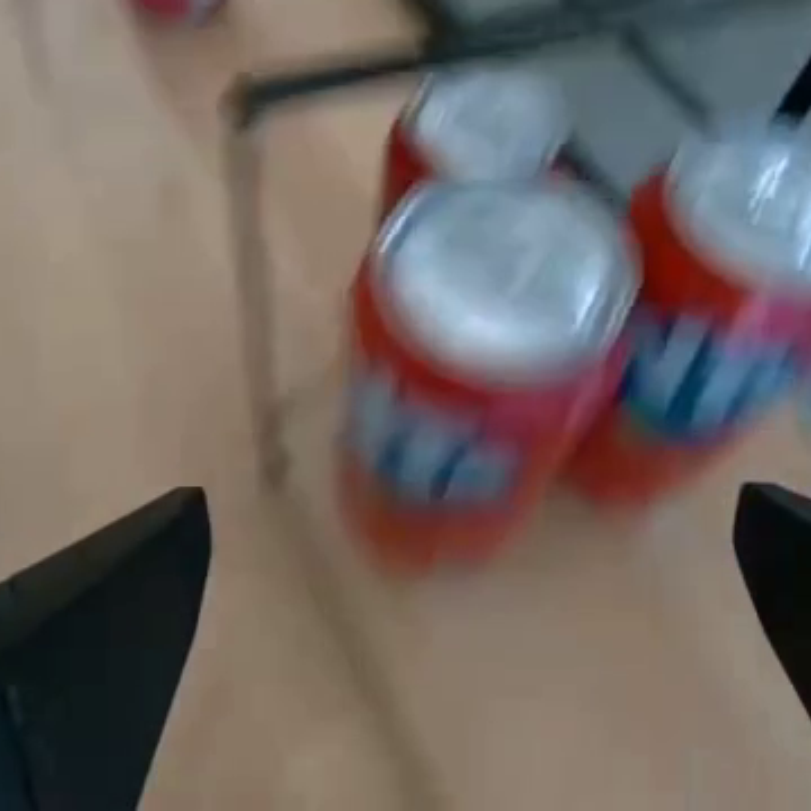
Aligning the TCP with the silver lid @ (510,282) requires a shift to the right.
The vertical component of the red can @ (483,125)'s offset from the gripper axis, in the wrist image, is 58 millimeters up.
Measured along the approach axis, the fingertips are short of the red can @ (483,125) by 158 millimeters.
Along the camera's viewing axis, the silver lid @ (510,282) is 148 millimeters out.
The lateral correction needed for the red can @ (483,125) is to the right.
